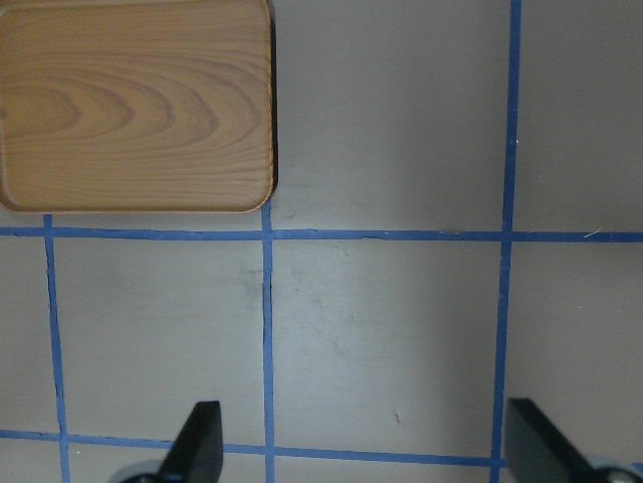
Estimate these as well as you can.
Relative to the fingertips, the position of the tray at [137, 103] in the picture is higher.
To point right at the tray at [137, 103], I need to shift 8.1 inches left and 6.6 inches up.
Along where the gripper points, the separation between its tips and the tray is 13.2 inches.
